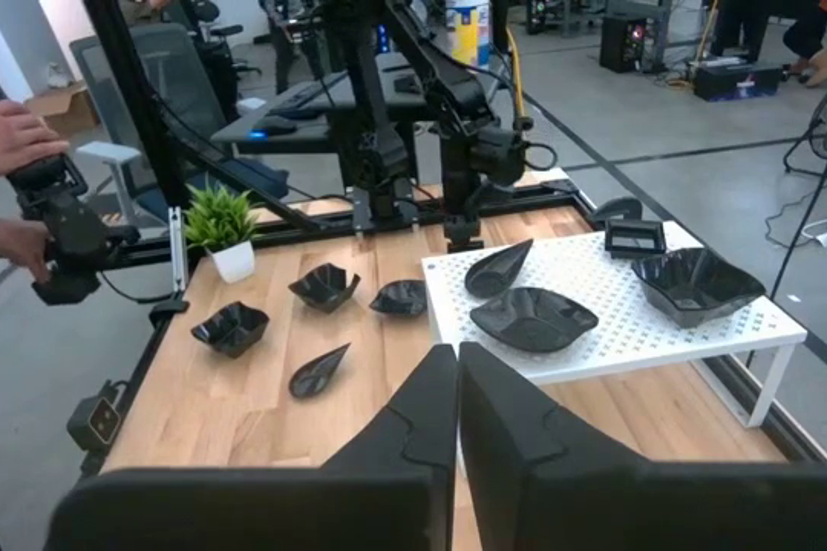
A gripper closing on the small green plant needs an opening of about 10.3 cm.
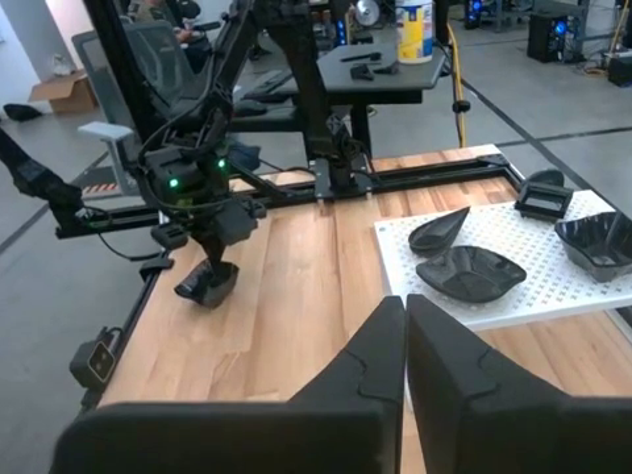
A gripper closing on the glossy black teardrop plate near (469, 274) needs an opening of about 8.8 cm.
